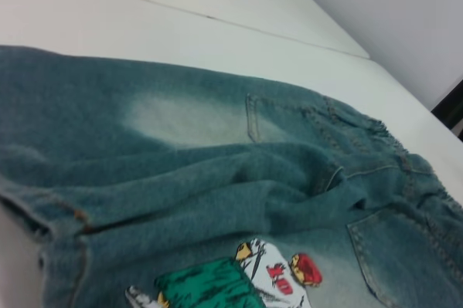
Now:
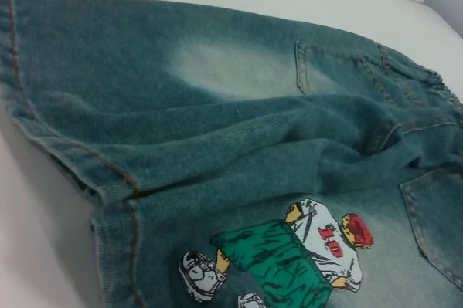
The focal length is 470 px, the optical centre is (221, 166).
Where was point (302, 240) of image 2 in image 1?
[250, 278]
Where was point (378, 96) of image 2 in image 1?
[325, 144]
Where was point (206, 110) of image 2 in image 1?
[158, 157]
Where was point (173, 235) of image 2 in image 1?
[123, 275]
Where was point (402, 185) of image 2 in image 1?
[349, 225]
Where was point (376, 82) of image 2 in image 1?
[324, 131]
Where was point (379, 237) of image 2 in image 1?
[328, 275]
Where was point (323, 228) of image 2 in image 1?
[272, 266]
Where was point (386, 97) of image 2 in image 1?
[333, 144]
